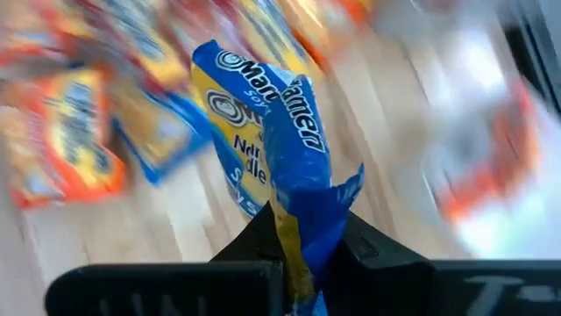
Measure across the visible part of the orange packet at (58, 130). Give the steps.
Physical size ≈ 11.8 cm
Edge pixels: (48, 77), (72, 201)
Size in the image = √((72 - 48)² + (201 - 77)²) = 126 px
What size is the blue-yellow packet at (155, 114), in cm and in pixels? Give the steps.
Physical size ≈ 7.9 cm
Edge pixels: (138, 86), (183, 159)
Size in the image = √((183 - 138)² + (159 - 86)²) = 86 px
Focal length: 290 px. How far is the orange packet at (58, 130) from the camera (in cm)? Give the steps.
Depth = focal length · physical size / size in the image = 290 · 11.8 / 126 = 27.2 cm
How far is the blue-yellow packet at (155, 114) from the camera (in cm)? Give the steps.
Depth = focal length · physical size / size in the image = 290 · 7.9 / 86 = 26.6 cm
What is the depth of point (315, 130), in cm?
7.9
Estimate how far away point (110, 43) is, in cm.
24.6
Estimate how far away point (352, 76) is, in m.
0.328
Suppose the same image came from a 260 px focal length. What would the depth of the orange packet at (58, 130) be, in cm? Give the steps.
Depth = focal length · physical size / size in the image = 260 · 11.8 / 126 = 24.3 cm
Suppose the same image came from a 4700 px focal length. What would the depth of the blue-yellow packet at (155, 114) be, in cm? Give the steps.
Depth = focal length · physical size / size in the image = 4700 · 7.9 / 86 = 431.7 cm
